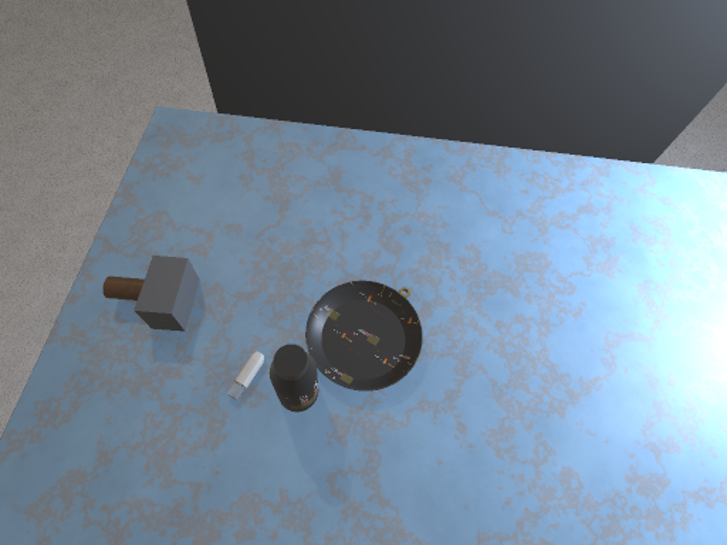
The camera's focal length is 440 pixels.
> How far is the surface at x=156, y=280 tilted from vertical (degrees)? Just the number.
90
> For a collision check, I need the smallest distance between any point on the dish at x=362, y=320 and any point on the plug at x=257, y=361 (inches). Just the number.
2.0
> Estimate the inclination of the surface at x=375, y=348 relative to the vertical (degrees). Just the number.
90
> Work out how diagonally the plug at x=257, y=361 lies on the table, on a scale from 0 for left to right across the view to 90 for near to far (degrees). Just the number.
63
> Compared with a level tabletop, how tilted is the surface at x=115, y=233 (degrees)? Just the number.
0
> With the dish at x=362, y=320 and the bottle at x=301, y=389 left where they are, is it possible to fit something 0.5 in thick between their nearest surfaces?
No
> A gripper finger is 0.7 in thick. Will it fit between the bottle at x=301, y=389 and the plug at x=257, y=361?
Yes
